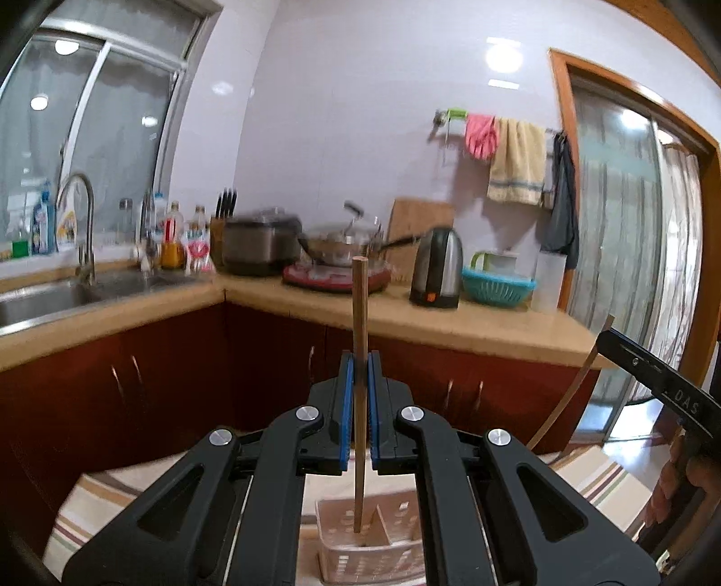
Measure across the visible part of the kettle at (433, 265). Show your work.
True span ~ 13.6 cm
Edge pixels: (414, 263), (462, 269)
Span in pixels = sqrt((462 - 414)**2 + (269 - 263)**2) = 48 px
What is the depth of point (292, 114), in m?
1.218
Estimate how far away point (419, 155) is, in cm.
106.5
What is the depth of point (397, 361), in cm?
63.2
